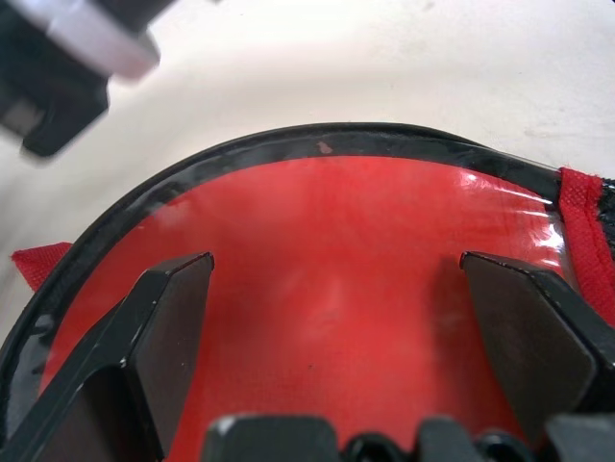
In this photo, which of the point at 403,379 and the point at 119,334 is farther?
the point at 403,379

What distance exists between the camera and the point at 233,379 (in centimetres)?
9.7

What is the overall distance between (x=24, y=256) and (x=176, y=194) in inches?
2.24

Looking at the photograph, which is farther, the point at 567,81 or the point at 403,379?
the point at 567,81

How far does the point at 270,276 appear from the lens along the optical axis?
112mm

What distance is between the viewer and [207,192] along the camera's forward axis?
0.133 m

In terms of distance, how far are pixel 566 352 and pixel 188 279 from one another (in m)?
0.074

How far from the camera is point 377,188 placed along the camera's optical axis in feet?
0.408

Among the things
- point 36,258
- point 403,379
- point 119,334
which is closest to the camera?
point 119,334

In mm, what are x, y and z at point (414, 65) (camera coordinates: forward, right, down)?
(173, 51, -79)

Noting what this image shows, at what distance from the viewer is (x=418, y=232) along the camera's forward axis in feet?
0.376

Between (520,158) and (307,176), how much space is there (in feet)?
0.228

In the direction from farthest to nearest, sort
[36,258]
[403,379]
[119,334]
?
[36,258]
[403,379]
[119,334]

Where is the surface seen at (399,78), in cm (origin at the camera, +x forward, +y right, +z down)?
(17.0, 4.3, -7.2)

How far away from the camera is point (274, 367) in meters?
0.098

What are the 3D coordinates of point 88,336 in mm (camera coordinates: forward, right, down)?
(63, -36, 17)

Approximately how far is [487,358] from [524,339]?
0.048 feet

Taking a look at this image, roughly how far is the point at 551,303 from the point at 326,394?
54 mm

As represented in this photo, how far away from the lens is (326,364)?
0.319 feet

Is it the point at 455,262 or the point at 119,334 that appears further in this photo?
the point at 455,262

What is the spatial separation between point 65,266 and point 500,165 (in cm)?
14.4

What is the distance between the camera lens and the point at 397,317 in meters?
0.102

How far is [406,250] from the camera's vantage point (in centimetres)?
11.2
